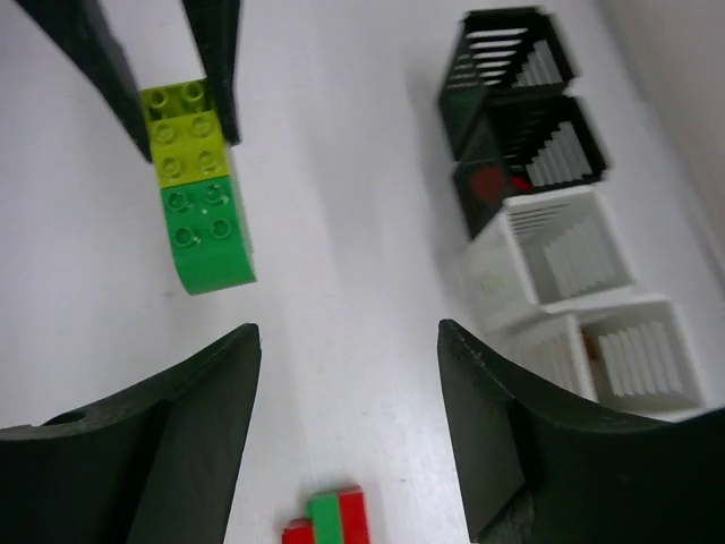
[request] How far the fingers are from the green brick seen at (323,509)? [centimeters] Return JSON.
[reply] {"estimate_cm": 22.5}
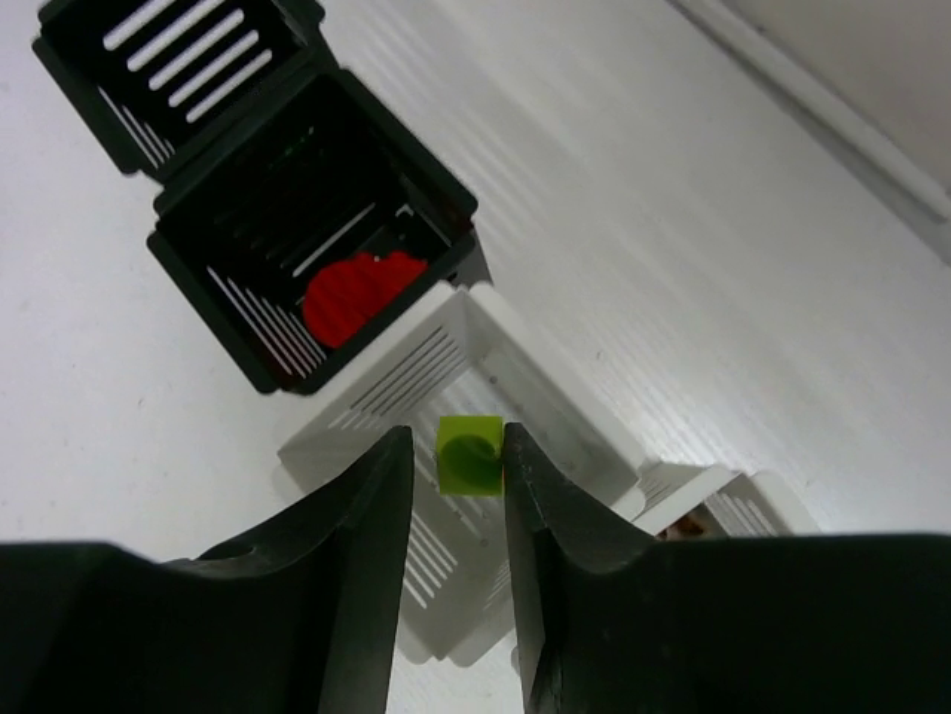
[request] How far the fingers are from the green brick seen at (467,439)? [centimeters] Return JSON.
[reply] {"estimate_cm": 0.6}
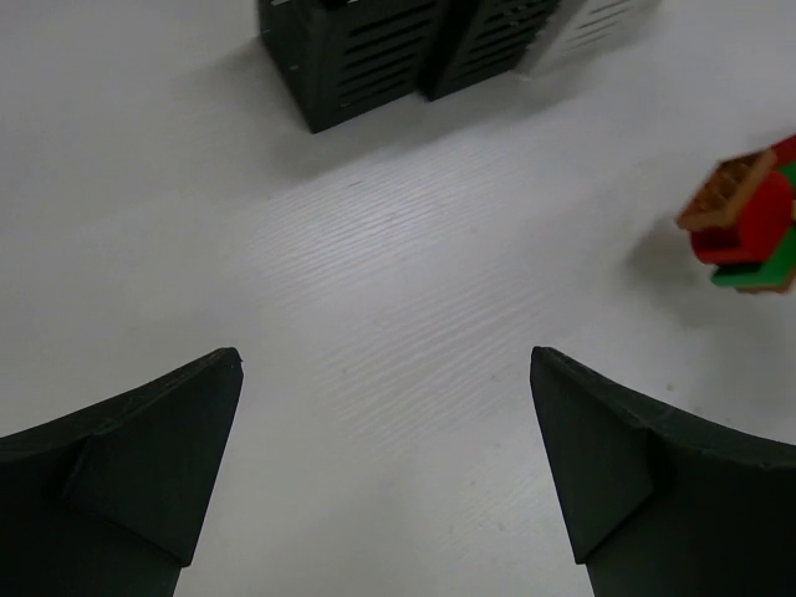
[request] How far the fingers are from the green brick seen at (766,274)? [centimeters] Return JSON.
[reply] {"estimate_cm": 26.3}
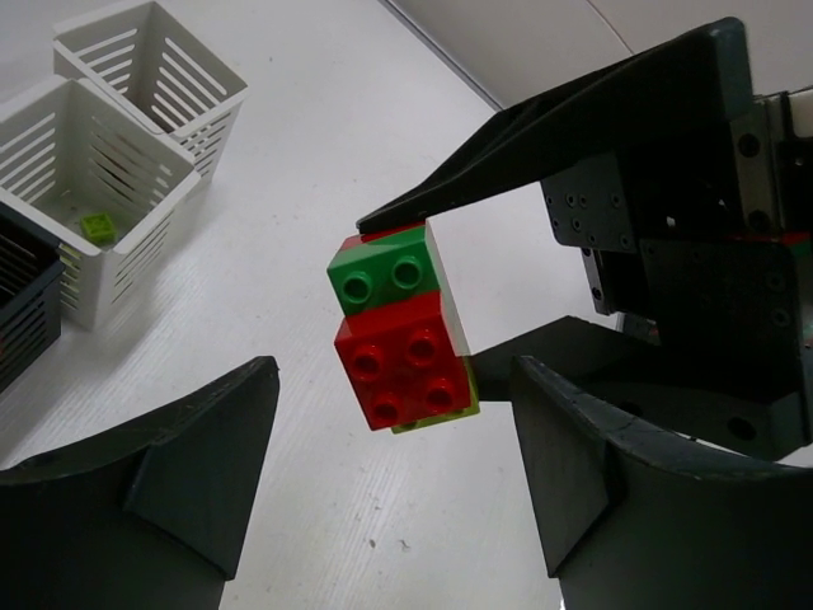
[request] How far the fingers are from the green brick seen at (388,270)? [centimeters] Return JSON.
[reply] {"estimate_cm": 2.9}
